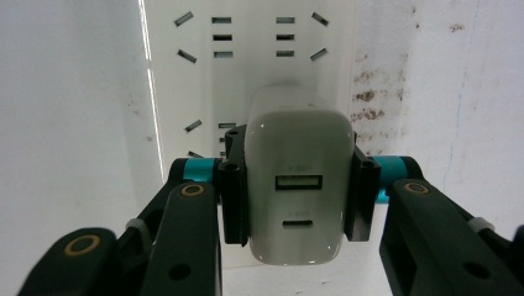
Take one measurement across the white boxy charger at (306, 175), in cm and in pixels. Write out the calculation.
True span ≈ 3.1 cm
Endpoints: (247, 175), (349, 175)
Span in the image = 349 - 247 = 102 px
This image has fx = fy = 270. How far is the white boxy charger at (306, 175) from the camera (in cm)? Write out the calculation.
Depth = focal length * true span / span in the image = 270 * 3.1 / 102 = 8.2 cm
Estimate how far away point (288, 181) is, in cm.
8.1
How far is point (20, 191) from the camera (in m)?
0.14
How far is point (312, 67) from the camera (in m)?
0.11
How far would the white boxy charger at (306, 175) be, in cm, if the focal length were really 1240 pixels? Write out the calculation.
Depth = focal length * true span / span in the image = 1240 * 3.1 / 102 = 37.7 cm
